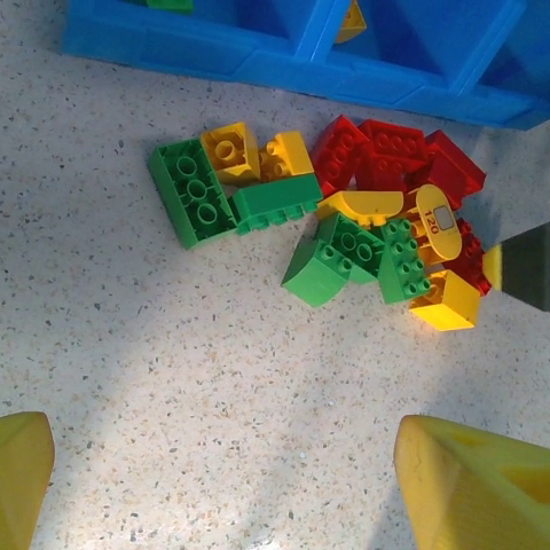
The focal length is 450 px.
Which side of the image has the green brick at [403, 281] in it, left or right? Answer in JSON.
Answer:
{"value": "right"}
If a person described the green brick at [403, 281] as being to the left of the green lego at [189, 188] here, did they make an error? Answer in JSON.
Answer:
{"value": "yes"}
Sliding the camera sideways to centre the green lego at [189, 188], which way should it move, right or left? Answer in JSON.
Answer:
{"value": "left"}
